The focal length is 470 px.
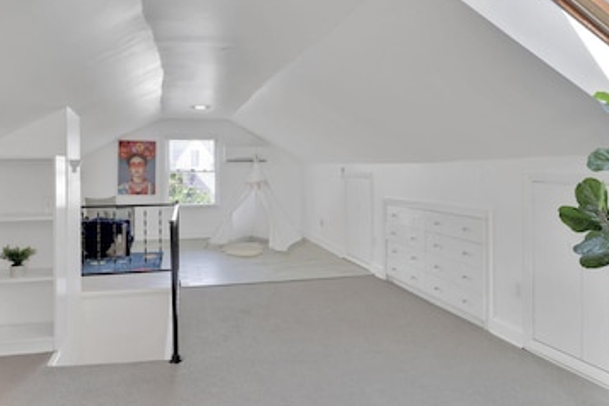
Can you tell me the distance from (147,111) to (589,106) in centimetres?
547

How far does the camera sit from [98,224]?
592 cm

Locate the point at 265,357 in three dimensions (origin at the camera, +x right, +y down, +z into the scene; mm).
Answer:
(-283, 1048, 3325)

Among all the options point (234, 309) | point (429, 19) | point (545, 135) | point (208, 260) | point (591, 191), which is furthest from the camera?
point (208, 260)

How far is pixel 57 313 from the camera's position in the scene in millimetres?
3448

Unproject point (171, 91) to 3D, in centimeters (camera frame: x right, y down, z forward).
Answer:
(-153, -128, 518)

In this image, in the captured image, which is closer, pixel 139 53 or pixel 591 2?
pixel 591 2

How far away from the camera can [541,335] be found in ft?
11.3

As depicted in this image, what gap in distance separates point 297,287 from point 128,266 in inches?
87.4

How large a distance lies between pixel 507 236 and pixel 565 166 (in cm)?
77

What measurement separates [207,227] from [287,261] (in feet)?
8.68

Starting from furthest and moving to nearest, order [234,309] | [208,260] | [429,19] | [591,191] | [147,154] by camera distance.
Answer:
[147,154] → [208,260] → [234,309] → [429,19] → [591,191]

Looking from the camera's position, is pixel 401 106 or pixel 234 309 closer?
pixel 401 106

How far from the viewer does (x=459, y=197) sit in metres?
4.31

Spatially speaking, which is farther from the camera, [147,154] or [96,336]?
[147,154]

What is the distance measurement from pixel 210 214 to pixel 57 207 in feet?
17.7

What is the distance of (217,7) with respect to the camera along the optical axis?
2522 mm

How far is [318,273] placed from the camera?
5922 millimetres

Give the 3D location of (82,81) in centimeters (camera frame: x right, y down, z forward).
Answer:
(-164, -90, 331)

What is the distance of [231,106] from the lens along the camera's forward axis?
21.1ft

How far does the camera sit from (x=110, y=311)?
15.1 feet

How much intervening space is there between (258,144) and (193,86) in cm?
407

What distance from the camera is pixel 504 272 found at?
12.5 ft
